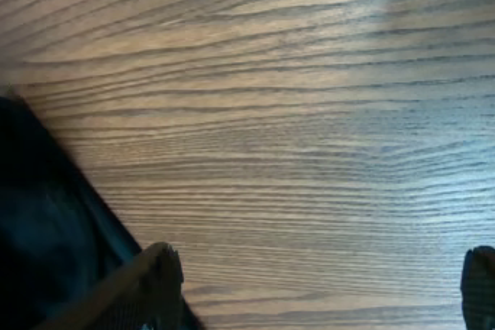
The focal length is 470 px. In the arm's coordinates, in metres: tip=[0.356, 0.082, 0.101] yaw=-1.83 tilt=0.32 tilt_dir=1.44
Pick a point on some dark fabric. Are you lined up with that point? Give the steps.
Dark fabric: pixel (10, 238)
Where the gripper would land: (406, 67)
Error right in the image ≈ -0.215 m
Error up in the image ≈ -0.123 m
Image right, in the arm's axes = (cos(yaw), sin(yaw)) = (cos(-1.83), sin(-1.83)) = (-0.256, -0.967)
Image up, in the arm's axes = (-sin(yaw), cos(yaw)) = (0.967, -0.256)
Move = error right · image right + error up · image up = -0.215 · (-0.256, -0.967) + (-0.123) · (0.967, -0.256) = (-0.064, 0.239) m
Target = tip + move = (0.356, 0.082) + (-0.064, 0.239) = (0.292, 0.321) m
Length of the move = √((-0.064)² + 0.239²) = 0.247 m
Lined up (within 0.02 m)? 0.247 ≥ 0.02, so no
